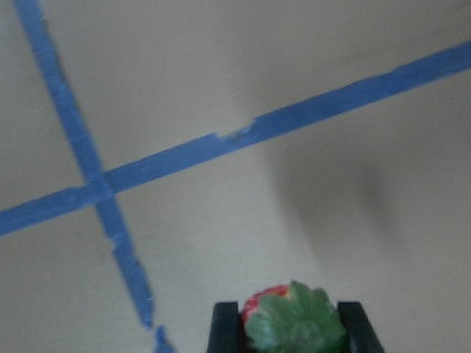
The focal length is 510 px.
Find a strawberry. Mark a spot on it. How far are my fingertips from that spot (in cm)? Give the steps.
Where the fingertips would meet: pixel (287, 334), depth ≈ 16.0 cm
Strawberry: pixel (295, 332), depth ≈ 13.0 cm
Forward = object depth - fingertip depth = 13.0 - 16.0 = -3.0 cm
Right of the fingertips ≈ 0.0 cm
Down from the fingertips ≈ -1.1 cm
Total distance = √(forward² + right² + down²) = √((-3.0)² + 0.0² + (-1.1)²) = 3.2 cm
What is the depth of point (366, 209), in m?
0.204
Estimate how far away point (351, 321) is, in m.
0.143
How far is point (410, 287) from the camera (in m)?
0.206
